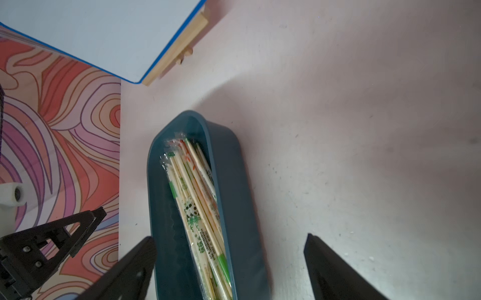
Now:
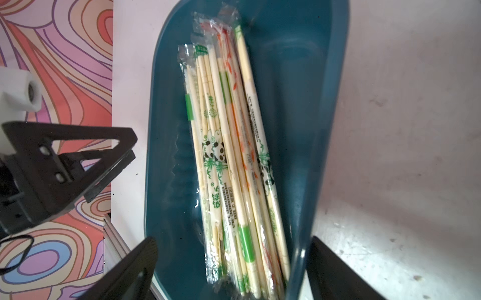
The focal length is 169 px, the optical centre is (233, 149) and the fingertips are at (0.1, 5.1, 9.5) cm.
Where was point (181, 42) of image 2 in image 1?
[161, 154]
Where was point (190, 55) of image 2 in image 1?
[168, 158]
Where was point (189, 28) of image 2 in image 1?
[162, 146]
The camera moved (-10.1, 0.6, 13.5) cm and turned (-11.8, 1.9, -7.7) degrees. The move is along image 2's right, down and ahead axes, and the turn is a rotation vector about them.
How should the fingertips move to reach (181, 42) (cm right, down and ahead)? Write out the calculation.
In image 1: (161, 154)
Lens distortion: small, but non-square pixels can throw off triangulation
Estimated depth ≈ 16.6 cm
Right of the camera ≈ -5.1 cm
Down from the camera ≈ -9.9 cm
From the fingertips = (right, down, depth) − fingertips = (-5.1, -9.9, 16.6) − (0.1, 5.1, 9.5) = (-5.2, -15.0, 7.1) cm
If I closed now, would that point be between the fingertips? no
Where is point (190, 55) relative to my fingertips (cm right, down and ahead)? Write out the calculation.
In image 1: (168, 158)
Lens distortion: small, but non-square pixels can throw off triangulation
Estimated depth ≈ 17.2 cm
Right of the camera ≈ -4.4 cm
Down from the camera ≈ -9.0 cm
From the fingertips = (right, down, depth) − fingertips = (-4.4, -9.0, 17.2) − (0.1, 5.1, 9.5) = (-4.5, -14.1, 7.7) cm
If I closed now, would that point be between the fingertips? no
